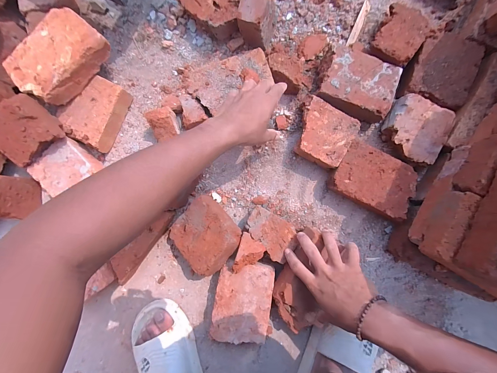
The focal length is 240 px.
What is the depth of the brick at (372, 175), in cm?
46.5
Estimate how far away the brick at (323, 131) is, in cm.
47.5
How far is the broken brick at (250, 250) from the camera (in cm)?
43.5
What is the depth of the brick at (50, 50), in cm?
44.9
